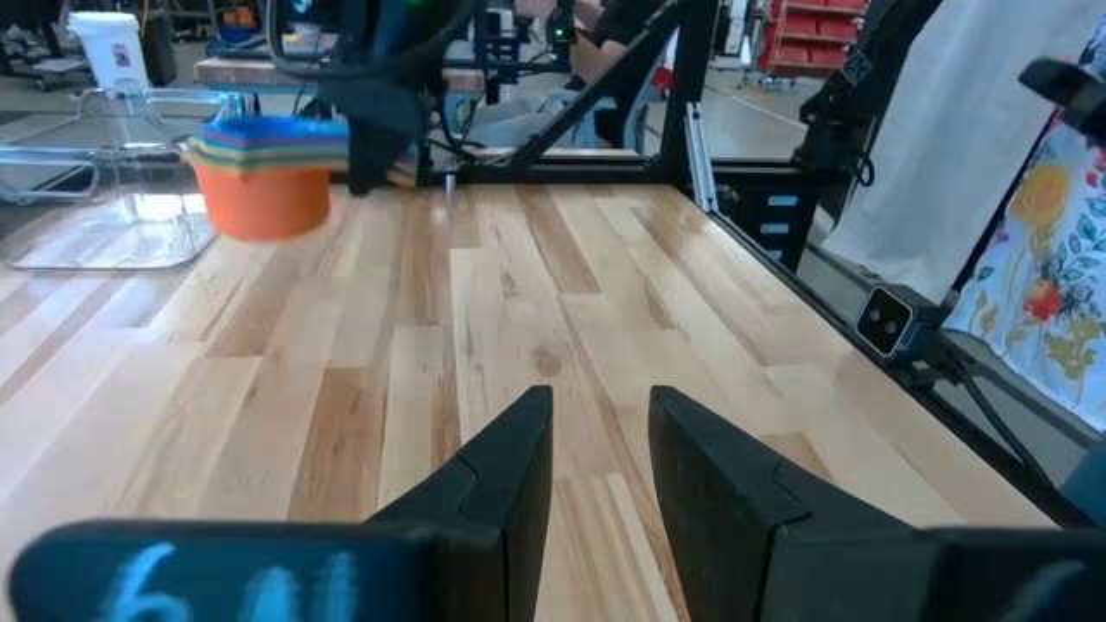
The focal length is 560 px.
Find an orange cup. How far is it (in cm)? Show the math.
Position in the image: (270, 201)
Edges: (259, 241), (262, 170)
Span in pixels = √((262 − 259)² + (241 − 170)²) = 71 px
Actual span ≈ 4.9 cm
Distance from the camera = focal length × actual span / span in pixels = 560 × 4.9 / 71 = 38.6 cm
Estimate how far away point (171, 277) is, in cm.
48.0
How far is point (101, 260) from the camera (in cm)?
49.6
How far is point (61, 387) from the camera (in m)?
0.348
